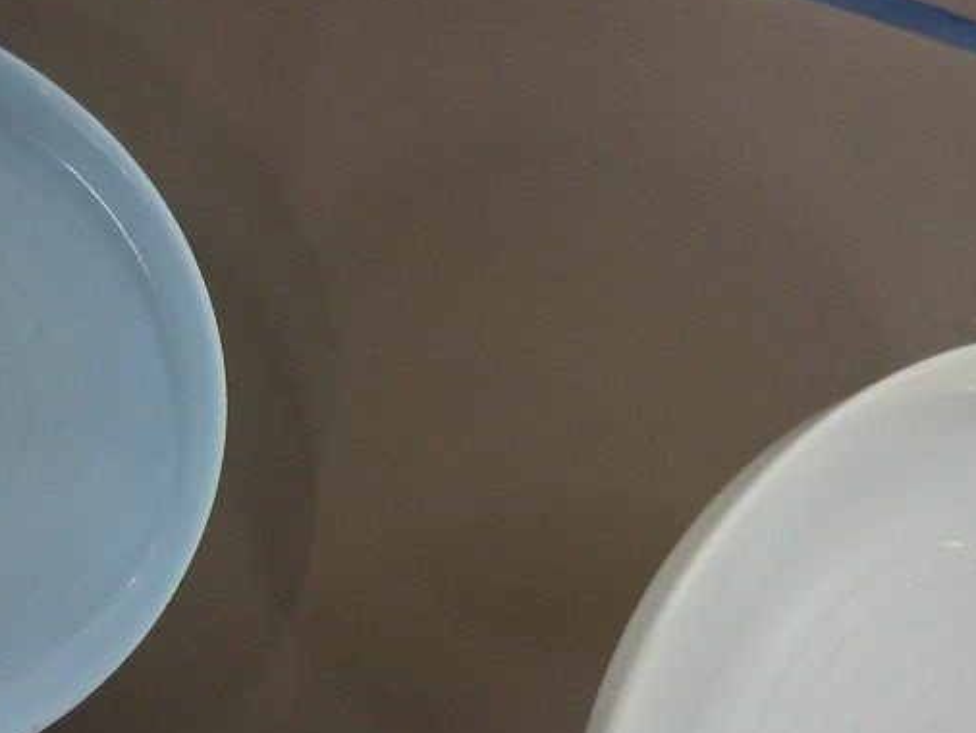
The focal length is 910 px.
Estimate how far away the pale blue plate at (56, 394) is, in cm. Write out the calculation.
Actual size ≈ 14.5 cm
Edges: (56, 89), (56, 718)
Size in pixels = 718 - 89 = 629 px
Depth = focal length * actual size / size in pixels = 910 * 14.5 / 629 = 21.0 cm
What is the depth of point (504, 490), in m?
0.249
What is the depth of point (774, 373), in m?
0.262
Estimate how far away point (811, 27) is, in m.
0.256
